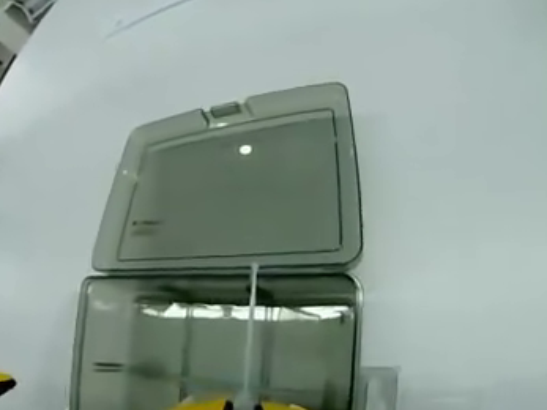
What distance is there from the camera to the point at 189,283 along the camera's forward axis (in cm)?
17.3

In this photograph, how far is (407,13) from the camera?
0.251 meters

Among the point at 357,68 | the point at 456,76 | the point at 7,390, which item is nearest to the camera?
the point at 7,390

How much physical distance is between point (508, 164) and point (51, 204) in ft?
1.338

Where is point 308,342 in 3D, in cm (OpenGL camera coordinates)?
(2.0, -7.4, -17.0)

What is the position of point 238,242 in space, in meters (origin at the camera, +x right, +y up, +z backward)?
(-0.019, -0.020, -0.178)

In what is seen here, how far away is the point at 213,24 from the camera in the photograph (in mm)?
328

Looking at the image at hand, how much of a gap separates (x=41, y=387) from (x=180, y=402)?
0.163 metres

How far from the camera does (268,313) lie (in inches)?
7.23

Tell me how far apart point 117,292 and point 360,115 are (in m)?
0.201

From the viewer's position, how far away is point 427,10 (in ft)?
0.809

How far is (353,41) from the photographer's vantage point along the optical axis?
0.830 feet

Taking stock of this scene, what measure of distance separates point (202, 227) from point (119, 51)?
0.339 meters

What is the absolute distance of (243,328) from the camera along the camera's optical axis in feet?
0.605

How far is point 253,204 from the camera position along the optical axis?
0.188 meters

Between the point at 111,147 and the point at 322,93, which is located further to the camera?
the point at 111,147
